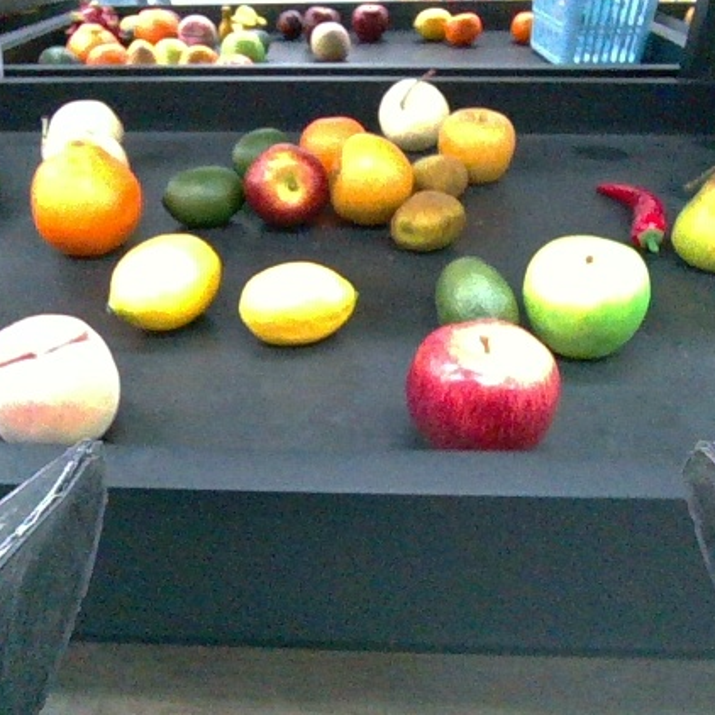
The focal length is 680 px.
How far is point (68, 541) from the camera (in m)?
0.087
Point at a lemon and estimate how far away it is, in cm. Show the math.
Pixel: (299, 300)
Endpoints: (239, 303), (354, 303)
Apparent span = 354 - 239 = 115 px
Real span ~ 8.4 cm
Depth = focal length * real span / apparent span = 680 * 8.4 / 115 = 49.7 cm
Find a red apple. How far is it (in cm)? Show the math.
Pixel: (483, 380)
Endpoints: (405, 384), (559, 384)
Apparent span = 559 - 405 = 154 px
Real span ~ 8.3 cm
Depth = focal length * real span / apparent span = 680 * 8.3 / 154 = 36.6 cm
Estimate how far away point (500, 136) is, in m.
0.756
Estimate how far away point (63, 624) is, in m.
0.088
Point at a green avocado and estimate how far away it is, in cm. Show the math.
Pixel: (473, 290)
Endpoints: (435, 291), (510, 289)
Apparent span = sqrt((510 - 435)**2 + (291 - 289)**2) = 75 px
Real span ~ 5.3 cm
Depth = focal length * real span / apparent span = 680 * 5.3 / 75 = 48.1 cm
